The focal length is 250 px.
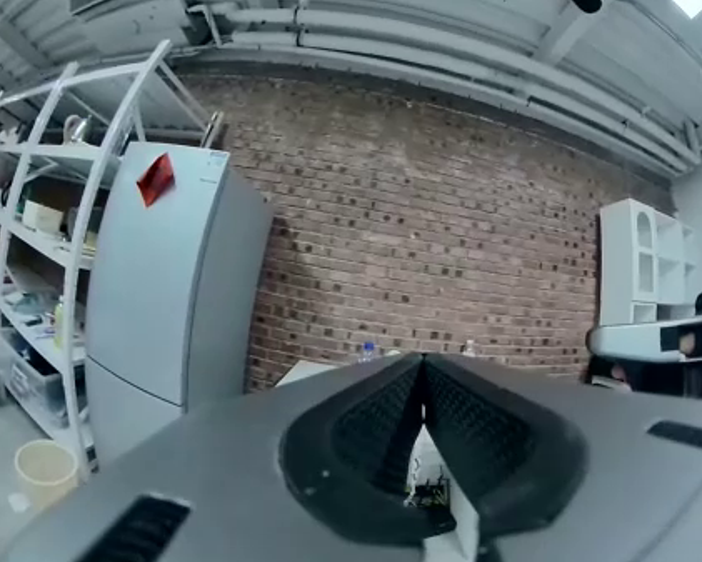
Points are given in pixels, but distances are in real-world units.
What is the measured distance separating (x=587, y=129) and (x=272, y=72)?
2318 mm

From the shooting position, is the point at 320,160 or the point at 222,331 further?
the point at 320,160

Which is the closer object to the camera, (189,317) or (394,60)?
(189,317)

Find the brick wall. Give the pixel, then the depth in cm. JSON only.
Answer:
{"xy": [427, 240], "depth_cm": 129.7}

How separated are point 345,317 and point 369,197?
652mm

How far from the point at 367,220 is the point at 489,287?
776mm

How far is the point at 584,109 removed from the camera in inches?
36.60

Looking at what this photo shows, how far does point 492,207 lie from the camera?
4.148 feet

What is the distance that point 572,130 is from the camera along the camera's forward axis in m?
1.189

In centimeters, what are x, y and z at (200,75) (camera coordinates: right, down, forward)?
(-120.4, -140.5, 141.9)

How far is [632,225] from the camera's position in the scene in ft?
2.881

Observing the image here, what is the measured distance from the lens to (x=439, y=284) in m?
1.290

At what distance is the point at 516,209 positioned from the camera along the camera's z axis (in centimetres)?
125.0

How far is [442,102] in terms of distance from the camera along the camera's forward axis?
50.78 inches

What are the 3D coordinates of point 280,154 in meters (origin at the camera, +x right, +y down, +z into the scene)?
(-0.434, -0.714, 1.362)

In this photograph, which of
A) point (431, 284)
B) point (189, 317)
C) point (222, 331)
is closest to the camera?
point (189, 317)

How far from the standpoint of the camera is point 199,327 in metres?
0.860

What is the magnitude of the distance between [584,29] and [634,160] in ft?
4.664
